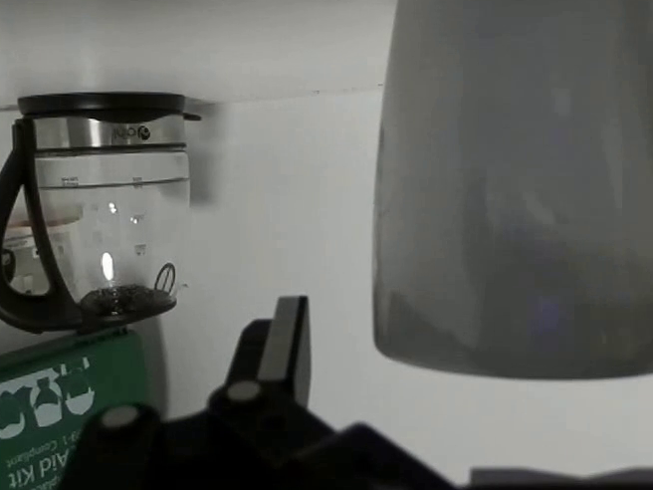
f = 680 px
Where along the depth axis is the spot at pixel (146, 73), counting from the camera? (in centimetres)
51 centimetres.

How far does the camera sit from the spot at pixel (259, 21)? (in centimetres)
31 centimetres.

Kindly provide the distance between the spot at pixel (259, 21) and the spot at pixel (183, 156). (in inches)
17 inches.

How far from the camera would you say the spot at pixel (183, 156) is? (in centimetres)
73 centimetres.

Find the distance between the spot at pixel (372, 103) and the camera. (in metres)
0.74 metres.

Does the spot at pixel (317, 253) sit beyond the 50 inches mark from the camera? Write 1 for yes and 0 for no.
0

